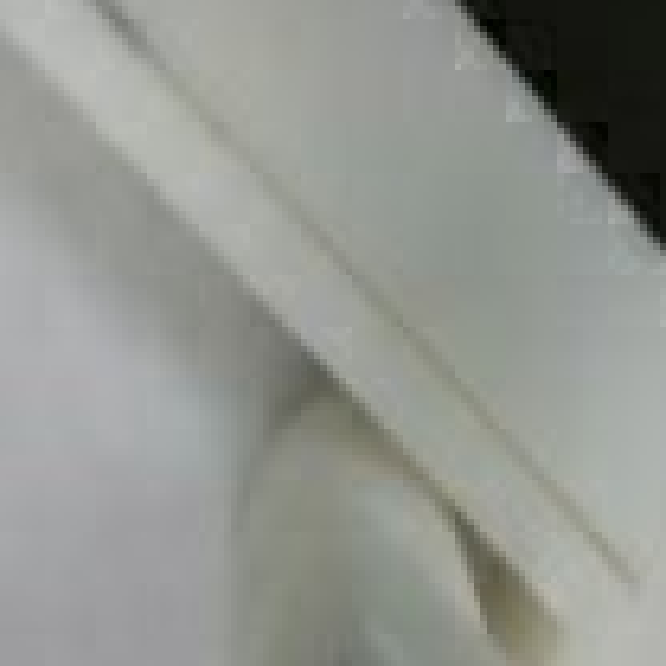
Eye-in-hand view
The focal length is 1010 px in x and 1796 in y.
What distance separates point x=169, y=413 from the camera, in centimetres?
Approximately 15 cm
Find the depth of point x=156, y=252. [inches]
Approximately 6 in
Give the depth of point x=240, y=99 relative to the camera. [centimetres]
Approximately 11 cm
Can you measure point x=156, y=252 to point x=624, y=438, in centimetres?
Approximately 6 cm
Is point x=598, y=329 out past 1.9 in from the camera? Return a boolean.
True
